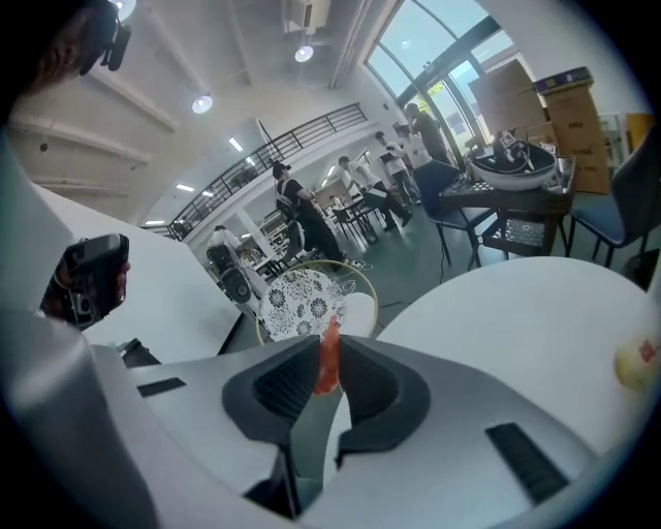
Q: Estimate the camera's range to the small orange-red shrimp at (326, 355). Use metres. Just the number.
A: 0.11
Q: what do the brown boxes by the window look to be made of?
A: They look like cardboard.
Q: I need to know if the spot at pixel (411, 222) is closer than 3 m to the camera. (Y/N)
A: Y
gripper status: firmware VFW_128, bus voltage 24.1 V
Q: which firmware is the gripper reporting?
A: VFW_128
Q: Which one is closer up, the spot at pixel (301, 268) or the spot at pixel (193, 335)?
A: spot at pixel (301, 268)
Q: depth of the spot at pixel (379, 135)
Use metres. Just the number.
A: 2.61
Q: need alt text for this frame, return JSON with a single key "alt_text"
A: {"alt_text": "Wrist camera view of a gripper holding a small orange-red object, with people standing in a bright, high-ceilinged room behind."}
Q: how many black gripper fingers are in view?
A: Two fingers
